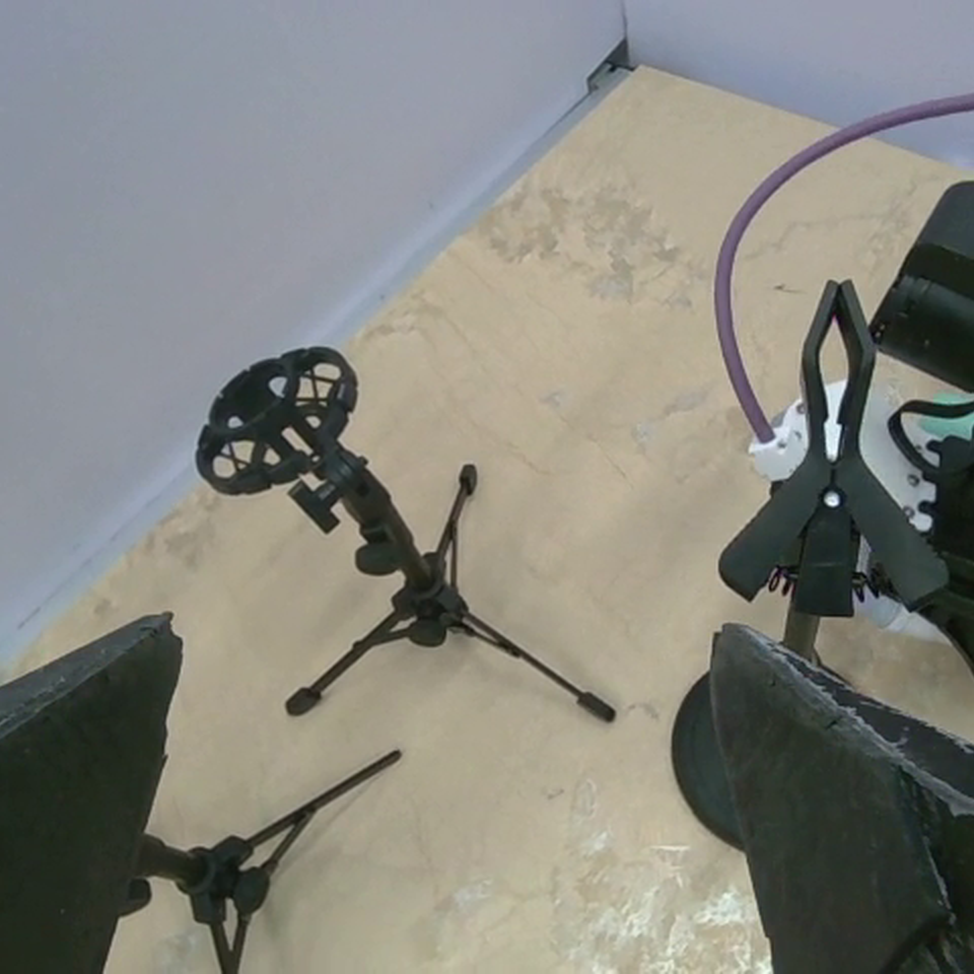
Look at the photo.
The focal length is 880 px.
Input: Please estimate how far the stand seen at 212,877 lies ahead of the gripper tips along its pointing axis.
Output: Close to 6.5 centimetres.
Input: Operator question: is the stand seen at 212,877 on the right of the gripper?
Output: no
